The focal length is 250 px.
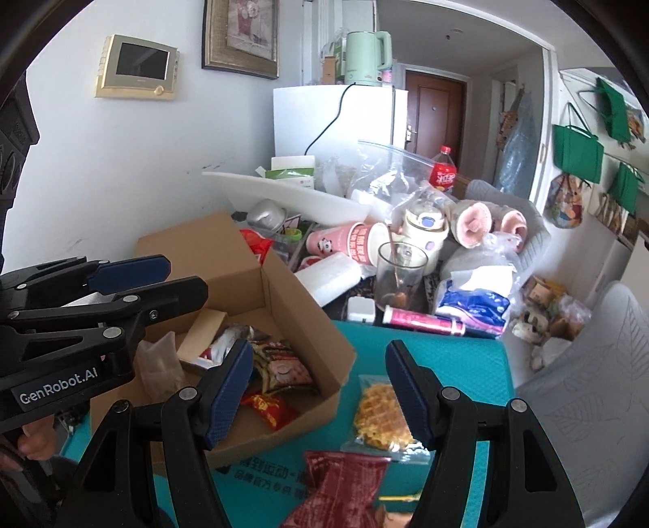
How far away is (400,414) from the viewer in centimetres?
24.9

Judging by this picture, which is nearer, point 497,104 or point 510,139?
point 510,139

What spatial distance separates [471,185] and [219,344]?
31.52 inches

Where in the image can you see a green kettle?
[367, 59]

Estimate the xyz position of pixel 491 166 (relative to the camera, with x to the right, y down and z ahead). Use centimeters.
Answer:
(196.3, -126.6, 216.1)

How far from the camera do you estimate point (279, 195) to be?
505 mm

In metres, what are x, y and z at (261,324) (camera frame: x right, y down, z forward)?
(-0.095, 0.078, 0.397)

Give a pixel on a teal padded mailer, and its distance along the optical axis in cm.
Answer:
(458, 362), 32.5 cm

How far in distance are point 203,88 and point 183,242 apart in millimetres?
502

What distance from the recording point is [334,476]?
7.48 inches

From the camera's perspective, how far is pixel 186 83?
45.2 cm

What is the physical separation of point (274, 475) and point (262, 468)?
0.016 m

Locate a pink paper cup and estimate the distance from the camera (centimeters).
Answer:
(349, 242), 47.4 centimeters

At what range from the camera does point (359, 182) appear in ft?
1.806

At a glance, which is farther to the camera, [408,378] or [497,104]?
[497,104]

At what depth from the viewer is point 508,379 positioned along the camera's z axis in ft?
0.922

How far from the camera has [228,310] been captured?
0.397 m

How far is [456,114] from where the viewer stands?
104.18 inches

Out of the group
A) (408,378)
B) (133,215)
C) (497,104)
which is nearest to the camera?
(408,378)

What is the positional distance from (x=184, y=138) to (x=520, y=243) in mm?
837
